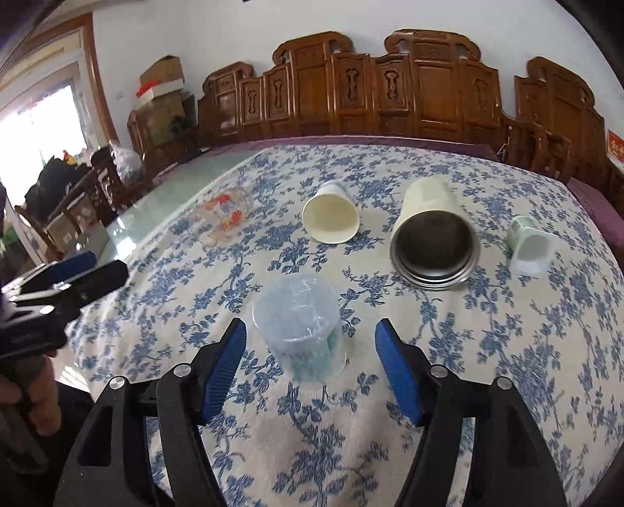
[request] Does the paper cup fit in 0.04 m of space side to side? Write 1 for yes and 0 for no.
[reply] 0
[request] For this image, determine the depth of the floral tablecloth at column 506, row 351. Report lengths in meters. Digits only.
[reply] 0.16
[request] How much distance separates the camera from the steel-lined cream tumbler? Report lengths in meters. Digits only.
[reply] 0.23
